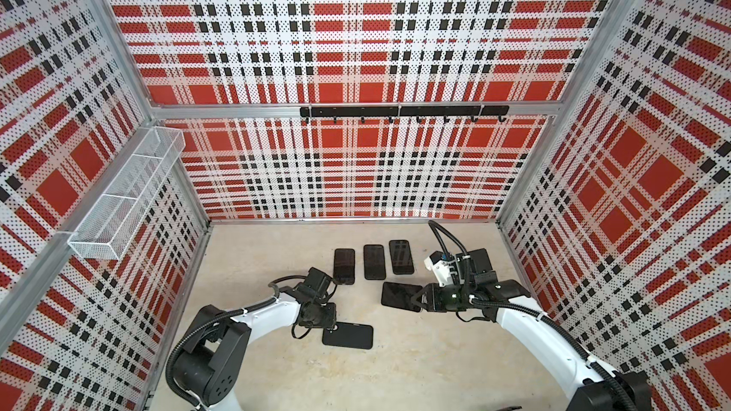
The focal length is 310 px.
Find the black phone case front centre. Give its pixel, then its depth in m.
(374, 265), 1.103 m
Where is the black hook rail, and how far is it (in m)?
(306, 113), 0.895 m
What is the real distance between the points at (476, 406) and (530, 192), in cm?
74.1
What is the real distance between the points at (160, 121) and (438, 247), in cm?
86.9
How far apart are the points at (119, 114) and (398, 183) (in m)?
0.872
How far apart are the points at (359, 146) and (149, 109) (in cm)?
62.4
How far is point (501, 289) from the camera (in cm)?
59.2
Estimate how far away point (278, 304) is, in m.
0.618
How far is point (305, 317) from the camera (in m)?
0.701
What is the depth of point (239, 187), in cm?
116.2
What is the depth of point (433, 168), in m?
1.112
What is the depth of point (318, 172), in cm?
112.0
